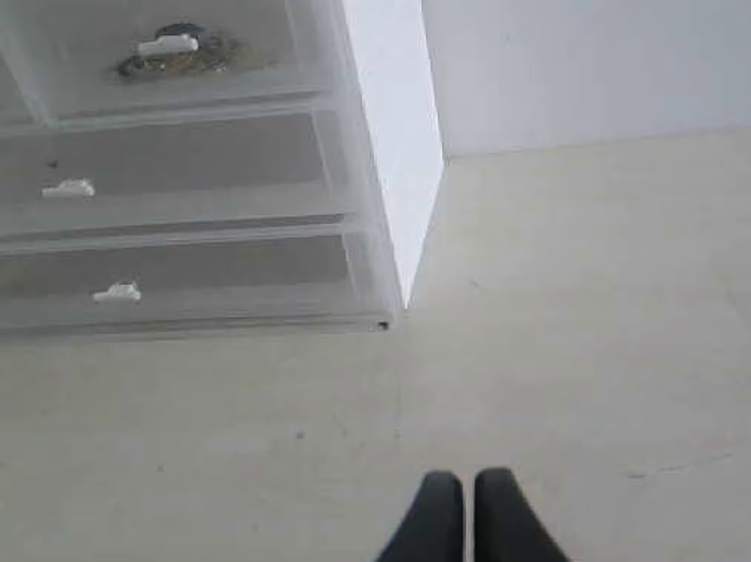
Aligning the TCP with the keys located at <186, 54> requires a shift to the left.
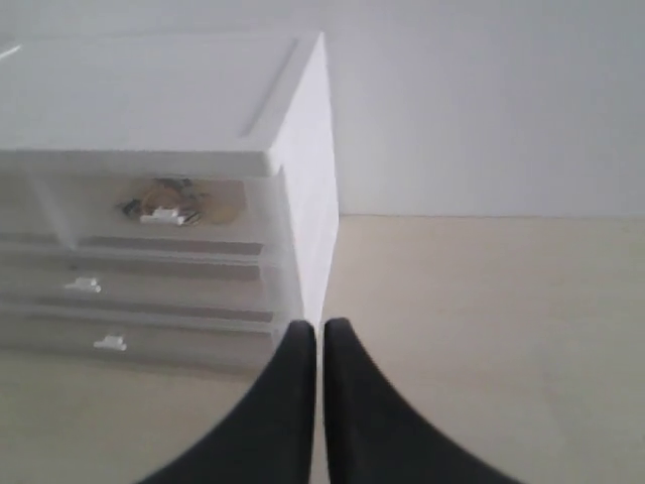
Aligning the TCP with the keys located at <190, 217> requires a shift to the left.
